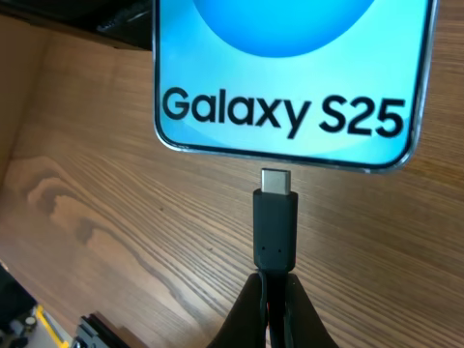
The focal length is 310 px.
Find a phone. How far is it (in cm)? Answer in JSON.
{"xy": [291, 76], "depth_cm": 7.5}
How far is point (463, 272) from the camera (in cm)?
27.5
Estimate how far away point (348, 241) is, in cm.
32.4
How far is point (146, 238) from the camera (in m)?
0.454
